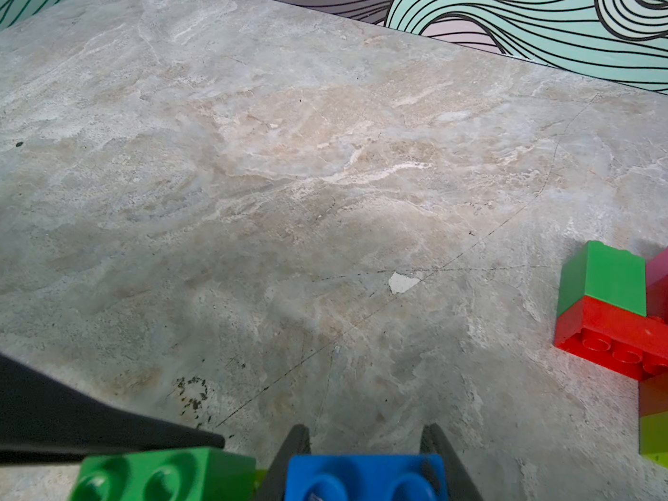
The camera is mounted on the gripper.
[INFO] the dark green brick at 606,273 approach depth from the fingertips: 0.108 m
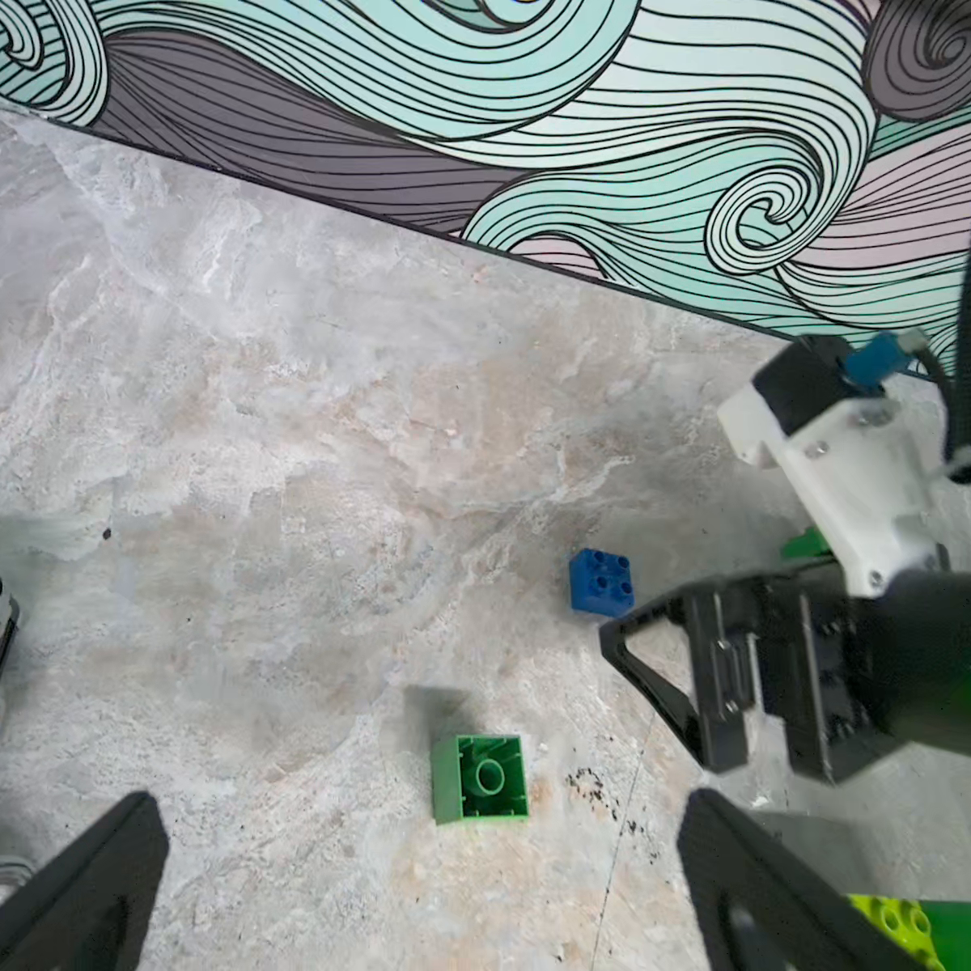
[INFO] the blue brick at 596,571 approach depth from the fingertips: 0.223 m
